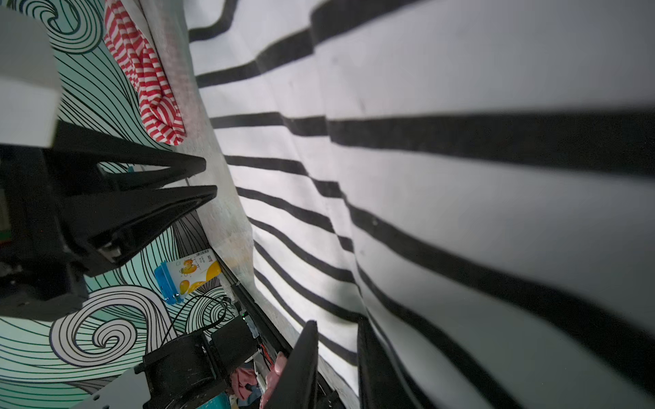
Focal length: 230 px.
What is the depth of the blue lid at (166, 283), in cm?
47.1
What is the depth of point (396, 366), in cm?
7.4
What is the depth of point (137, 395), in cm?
26.9
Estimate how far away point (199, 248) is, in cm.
59.3
